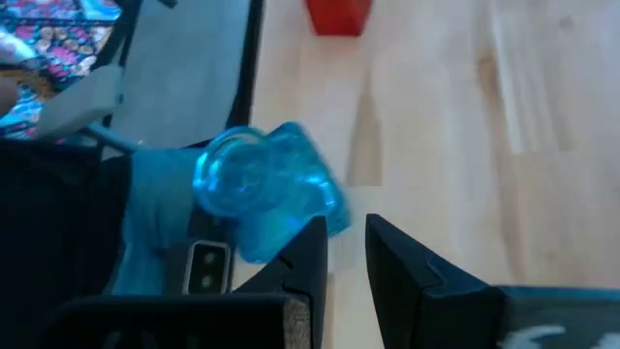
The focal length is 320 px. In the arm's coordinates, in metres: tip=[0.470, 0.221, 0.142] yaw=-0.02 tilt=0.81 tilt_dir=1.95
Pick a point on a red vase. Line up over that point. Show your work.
Red vase: pixel (339, 15)
Spot straight below the gripper: (403, 263)
Gap right in the picture ~ -0.031 m
Gap up in the picture ~ 0.221 m
Picture right, in the arm's axes = (cos(yaw), sin(yaw)) = (cos(-0.02), sin(-0.02)) = (1.000, -0.020)
Picture up, in the arm's axes = (-sin(yaw), cos(yaw)) = (0.020, 1.000)
Move = gap right * picture right + gap up * picture up = -0.031 * (1.000, -0.020) + 0.221 * (0.020, 1.000) = (-0.027, 0.222) m
Goal = tip + move = (0.470, 0.221) + (-0.027, 0.222) = (0.443, 0.443) m
Distance to move = sqrt((-0.027)**2 + 0.222**2) = 0.224 m
Lined up to begin with (within 0.02 m)? 0.224 >= 0.02, so no
